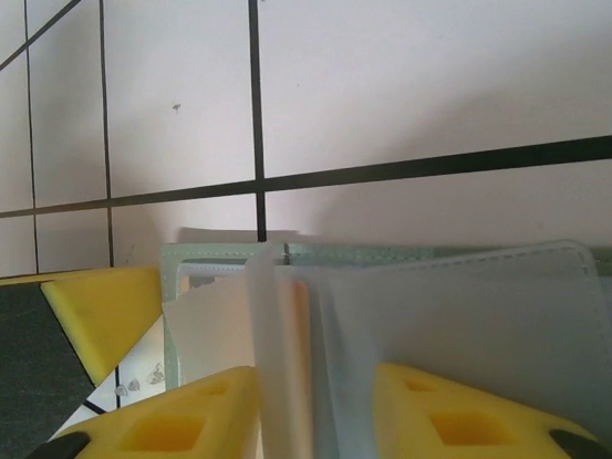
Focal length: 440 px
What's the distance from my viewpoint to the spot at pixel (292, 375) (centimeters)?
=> 10.6cm
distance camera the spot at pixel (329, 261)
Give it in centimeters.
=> 11.3cm
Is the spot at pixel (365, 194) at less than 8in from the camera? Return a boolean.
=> True
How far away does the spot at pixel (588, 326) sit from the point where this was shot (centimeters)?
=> 7.3cm
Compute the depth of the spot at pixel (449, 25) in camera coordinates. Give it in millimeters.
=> 90mm
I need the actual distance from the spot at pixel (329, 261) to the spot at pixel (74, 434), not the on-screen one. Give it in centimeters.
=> 6.7cm
